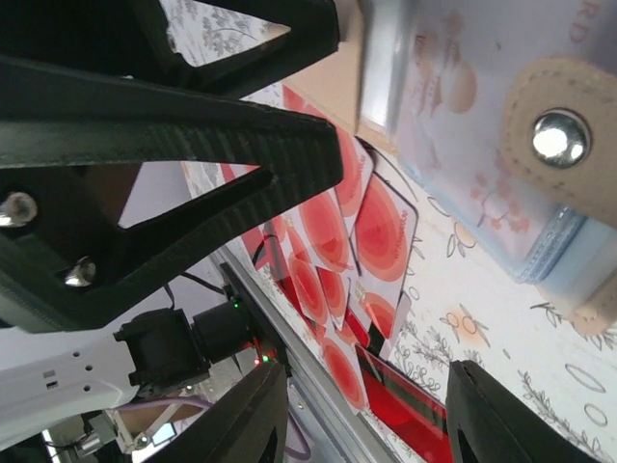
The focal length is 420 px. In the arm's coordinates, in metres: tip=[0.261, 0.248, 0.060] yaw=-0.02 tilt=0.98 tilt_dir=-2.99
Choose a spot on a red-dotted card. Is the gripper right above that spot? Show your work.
Red-dotted card: pixel (387, 219)
Where the gripper would land: (528, 292)
Gap right in the picture ≈ -0.067 m
Gap up in the picture ≈ -0.007 m, ignoring height (the point only appears above the landing spot because of the viewpoint)
Picture right, in the arm's axes = (cos(yaw), sin(yaw)) = (cos(-0.02), sin(-0.02)) = (1.000, -0.020)
Picture up, in the arm's axes = (-sin(yaw), cos(yaw)) = (0.020, 1.000)
Move = gap right · picture right + gap up · picture up = -0.067 · (1.000, -0.020) + (-0.007) · (0.020, 1.000) = (-0.067, -0.006) m
New position = tip + move = (0.261, 0.248) + (-0.067, -0.006) = (0.194, 0.242) m
Distance to move = √((-0.067)² + (-0.006)²) = 0.067 m
Lined up (within 0.02 m)? 0.067 ≥ 0.02, so no
